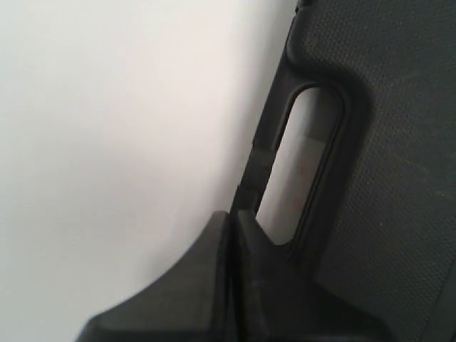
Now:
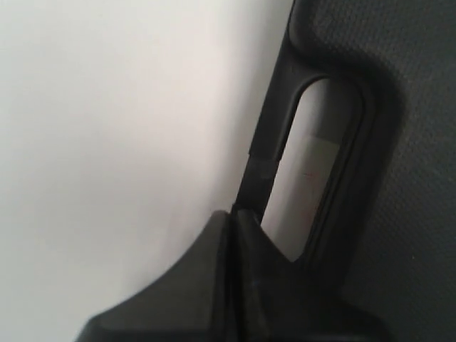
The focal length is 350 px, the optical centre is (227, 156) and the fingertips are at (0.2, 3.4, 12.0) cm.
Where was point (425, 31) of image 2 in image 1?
[387, 50]
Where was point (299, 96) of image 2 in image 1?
[293, 100]
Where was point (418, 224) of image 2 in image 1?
[385, 197]
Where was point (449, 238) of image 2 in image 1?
[410, 208]
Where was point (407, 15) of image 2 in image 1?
[374, 38]
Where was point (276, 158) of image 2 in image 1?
[274, 150]
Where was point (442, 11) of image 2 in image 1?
[400, 36]
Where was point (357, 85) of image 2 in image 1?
[338, 91]
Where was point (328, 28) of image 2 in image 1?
[315, 47]
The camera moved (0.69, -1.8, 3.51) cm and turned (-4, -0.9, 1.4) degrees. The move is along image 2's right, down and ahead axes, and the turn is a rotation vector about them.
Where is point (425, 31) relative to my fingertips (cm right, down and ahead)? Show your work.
Match in image 1: (387, 50)
Lens distortion: small
With the camera's turn undone = (387, 50) rotated by (4, 0.9, -1.4) degrees = (395, 18)
Disparity in x = 395 - 425 = -30 px
Pixels from centre = 395 - 227 = 168 px
Depth = (focal length × move right - pixels from centre × move ahead) / disparity = (350 × 0.69 - 168 × 3.51) / (-30) = (241.5 - 589.68) / (-30) = -348.18 / (-30) = 11.6 cm
Right of the camera = (x - centre x) × depth / focal length = (425 - 227) × 11.6 / 350 = 6.6 cm
Down from the camera = (y - centre y) × depth / focal length = (31 - 156) × 11.6 / 350 = -4.1 cm
Offset = (right, down, depth) - fingertips = (6.6, -4.1, 11.6) - (0.2, 3.4, 12.0) = (6.4, -7.5, -0.4) cm
Between the fingers? no
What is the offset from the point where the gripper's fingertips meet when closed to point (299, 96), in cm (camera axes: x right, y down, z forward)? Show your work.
Match in image 1: (293, 100)
Lens distortion: small
With the camera's turn undone = (293, 100) rotated by (4, 0.9, -1.4) degrees = (298, 73)
Disparity in y = 73 - 96 = -23 px
Pixels from centre = 73 - 156 = -83 px
Depth = (focal length × move down - pixels from centre × move ahead) / disparity = (350 × (-1.8) - (-83) × 3.51) / (-23) = (-630 - (-291.33)) / (-23) = -338.67 / (-23) = 14.7 cm
Right of the camera = (x - centre x) × depth / focal length = (299 - 227) × 14.7 / 350 = 3.0 cm
Down from the camera = (y - centre y) × depth / focal length = (96 - 156) × 14.7 / 350 = -2.5 cm
Offset = (right, down, depth) - fingertips = (3.0, -2.5, 14.7) - (0.2, 3.4, 12.0) = (2.8, -5.9, 2.7) cm
Between the fingers? no
